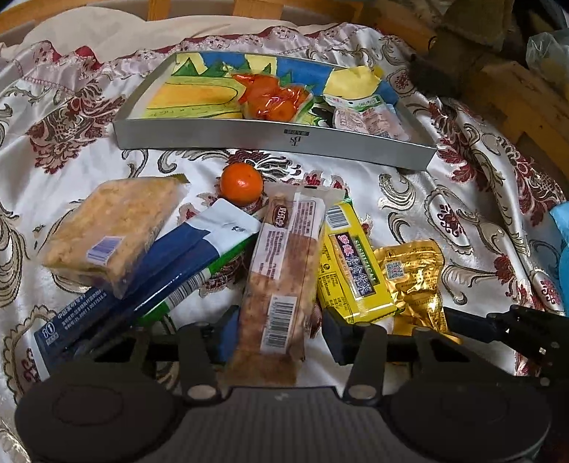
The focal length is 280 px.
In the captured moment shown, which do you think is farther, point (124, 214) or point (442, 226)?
point (442, 226)

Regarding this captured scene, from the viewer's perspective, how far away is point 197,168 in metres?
0.243

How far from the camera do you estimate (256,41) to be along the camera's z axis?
443 mm

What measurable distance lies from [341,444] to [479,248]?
0.303 metres

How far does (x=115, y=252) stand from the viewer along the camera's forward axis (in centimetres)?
12.5

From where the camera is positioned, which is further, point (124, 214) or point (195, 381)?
point (124, 214)

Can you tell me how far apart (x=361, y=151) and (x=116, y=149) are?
10.17 inches

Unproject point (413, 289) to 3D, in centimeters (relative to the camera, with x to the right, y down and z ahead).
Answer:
(9.6, 4.2, 18.5)

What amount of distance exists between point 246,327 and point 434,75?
46.7cm

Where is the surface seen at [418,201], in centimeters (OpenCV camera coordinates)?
(15.4, -3.5, 28.7)

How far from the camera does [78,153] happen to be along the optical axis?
0.712 ft

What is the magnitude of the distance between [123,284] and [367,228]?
0.663 feet

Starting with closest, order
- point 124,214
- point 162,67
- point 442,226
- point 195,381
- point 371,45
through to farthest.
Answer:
point 195,381, point 124,214, point 442,226, point 162,67, point 371,45

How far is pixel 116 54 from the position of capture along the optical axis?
35.0 cm

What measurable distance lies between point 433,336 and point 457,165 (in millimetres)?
357

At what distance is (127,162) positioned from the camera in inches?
9.34

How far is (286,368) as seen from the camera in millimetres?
128

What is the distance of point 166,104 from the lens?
1.013 feet

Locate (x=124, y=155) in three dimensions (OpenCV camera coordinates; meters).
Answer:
(-0.165, -0.081, 0.242)

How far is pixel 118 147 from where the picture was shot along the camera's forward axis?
9.61 inches

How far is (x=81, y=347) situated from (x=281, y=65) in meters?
0.470

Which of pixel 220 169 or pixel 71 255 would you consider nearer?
pixel 71 255

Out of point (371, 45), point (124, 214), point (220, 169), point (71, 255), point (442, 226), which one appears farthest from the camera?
point (371, 45)
